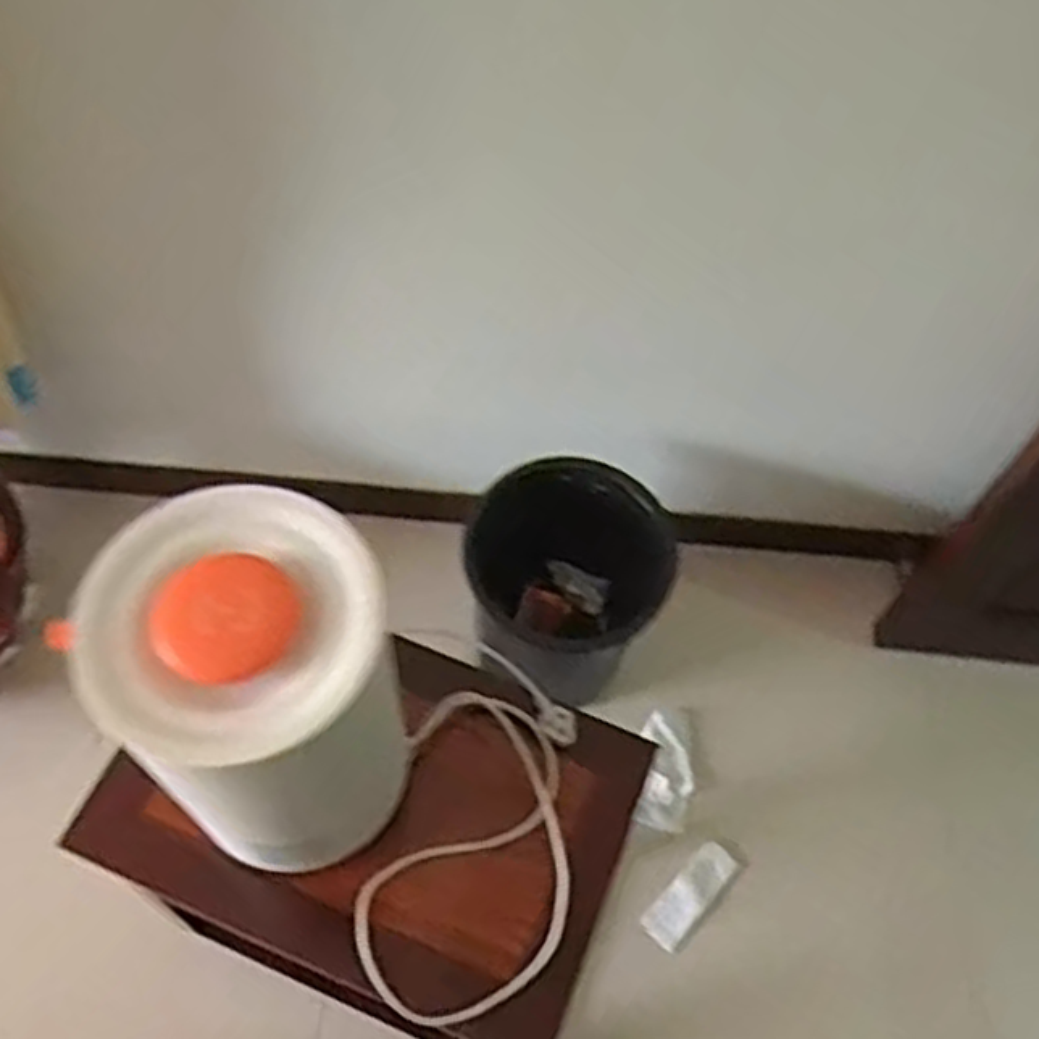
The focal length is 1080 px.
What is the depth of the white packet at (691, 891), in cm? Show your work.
Endpoints: (729, 850), (653, 941)
True span ~ 14.8 cm
Apparent span = sqrt((729 - 653)**2 + (941 - 850)**2) = 119 px
Distance = focal length * true span / apparent span = 1080 * 14.8 / 119 = 134.3 cm
